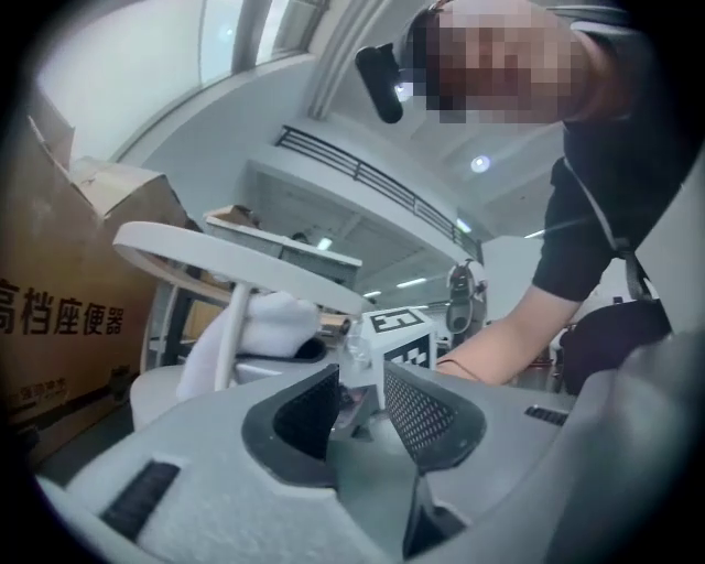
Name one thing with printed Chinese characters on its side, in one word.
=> Box
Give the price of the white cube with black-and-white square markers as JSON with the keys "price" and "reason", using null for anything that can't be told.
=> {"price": null, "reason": "The photo doesn't show what it cost."}
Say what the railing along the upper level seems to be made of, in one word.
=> Metal
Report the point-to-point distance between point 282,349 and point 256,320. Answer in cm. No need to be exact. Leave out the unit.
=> 4
